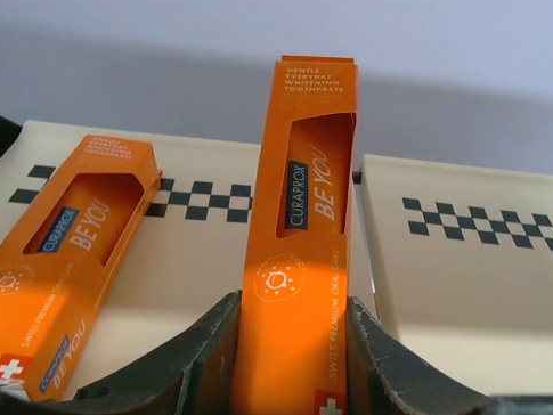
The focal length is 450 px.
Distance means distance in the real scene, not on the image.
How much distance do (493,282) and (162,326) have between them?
18.3 cm

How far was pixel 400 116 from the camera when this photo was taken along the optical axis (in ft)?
1.445

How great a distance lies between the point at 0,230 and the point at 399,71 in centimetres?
33.9

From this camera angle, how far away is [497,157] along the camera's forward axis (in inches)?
18.20

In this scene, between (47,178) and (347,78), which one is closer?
(347,78)

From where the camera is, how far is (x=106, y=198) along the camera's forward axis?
24.0cm

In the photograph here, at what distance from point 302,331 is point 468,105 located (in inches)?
15.05

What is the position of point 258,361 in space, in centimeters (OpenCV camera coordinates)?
(-0.5, 4.1, 11.7)

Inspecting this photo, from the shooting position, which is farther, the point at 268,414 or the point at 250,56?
the point at 250,56

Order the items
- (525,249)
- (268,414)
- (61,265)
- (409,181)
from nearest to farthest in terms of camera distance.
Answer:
(268,414), (61,265), (525,249), (409,181)

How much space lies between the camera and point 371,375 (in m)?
0.081

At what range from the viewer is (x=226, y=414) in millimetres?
110

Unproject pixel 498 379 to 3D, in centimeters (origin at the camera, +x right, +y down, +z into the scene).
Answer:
(10.4, 8.1, 19.5)

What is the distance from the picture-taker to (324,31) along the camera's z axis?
39.4 centimetres

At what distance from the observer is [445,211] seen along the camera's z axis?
294 mm

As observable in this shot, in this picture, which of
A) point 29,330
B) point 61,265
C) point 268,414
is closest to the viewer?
point 268,414

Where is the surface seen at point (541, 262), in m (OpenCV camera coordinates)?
(0.167, 0.035, 0.264)

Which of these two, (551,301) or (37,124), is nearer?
(551,301)

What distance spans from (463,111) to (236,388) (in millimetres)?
401

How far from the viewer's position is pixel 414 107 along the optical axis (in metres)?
0.435

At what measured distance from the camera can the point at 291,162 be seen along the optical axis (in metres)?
0.159

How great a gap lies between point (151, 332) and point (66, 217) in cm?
6.7

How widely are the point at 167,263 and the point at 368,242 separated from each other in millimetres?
117
